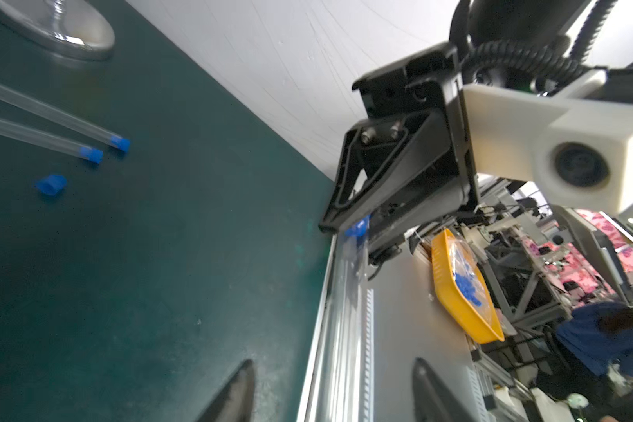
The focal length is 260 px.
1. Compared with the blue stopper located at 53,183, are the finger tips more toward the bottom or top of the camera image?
Bottom.
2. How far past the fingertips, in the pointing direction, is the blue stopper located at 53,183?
Around 20.7 cm.
